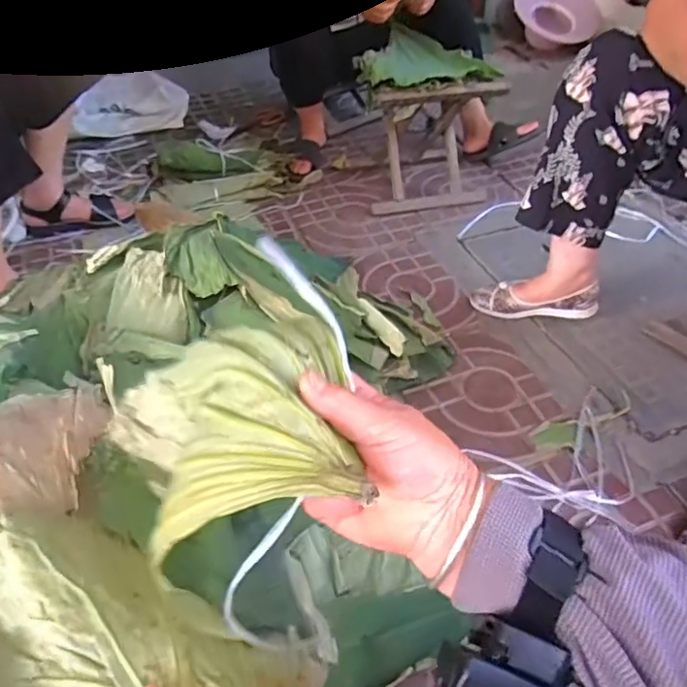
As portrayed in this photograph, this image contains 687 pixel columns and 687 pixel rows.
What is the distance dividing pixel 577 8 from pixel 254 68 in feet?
4.502

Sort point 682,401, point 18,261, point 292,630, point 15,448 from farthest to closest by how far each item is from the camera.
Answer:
point 18,261 > point 682,401 > point 15,448 > point 292,630

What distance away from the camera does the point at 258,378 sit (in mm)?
294

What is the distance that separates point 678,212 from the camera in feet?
5.019

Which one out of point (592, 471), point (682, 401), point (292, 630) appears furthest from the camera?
point (682, 401)

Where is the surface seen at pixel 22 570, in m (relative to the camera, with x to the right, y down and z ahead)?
(-0.228, 0.161, 0.404)

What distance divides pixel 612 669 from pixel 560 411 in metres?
0.817

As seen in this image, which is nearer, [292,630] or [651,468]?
[292,630]

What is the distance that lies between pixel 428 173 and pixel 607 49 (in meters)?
0.844

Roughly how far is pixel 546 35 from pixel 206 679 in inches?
109.08

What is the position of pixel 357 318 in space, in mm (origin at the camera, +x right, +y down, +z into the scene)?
(25, -44, 1022)

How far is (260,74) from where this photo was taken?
2.079m

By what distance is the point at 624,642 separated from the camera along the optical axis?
0.253 m

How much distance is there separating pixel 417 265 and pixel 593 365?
43.9 centimetres

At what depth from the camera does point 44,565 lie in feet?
1.315

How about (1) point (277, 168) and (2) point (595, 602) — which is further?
(1) point (277, 168)

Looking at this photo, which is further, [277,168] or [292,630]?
[277,168]

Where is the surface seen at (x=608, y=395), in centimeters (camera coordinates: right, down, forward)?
(48.6, 9.5, 104.2)

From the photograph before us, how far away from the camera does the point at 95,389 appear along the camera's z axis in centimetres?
81.5

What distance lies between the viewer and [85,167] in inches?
64.25

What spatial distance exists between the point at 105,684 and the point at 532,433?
795 mm

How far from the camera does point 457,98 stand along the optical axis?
1.349m

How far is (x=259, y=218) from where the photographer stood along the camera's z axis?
1442mm
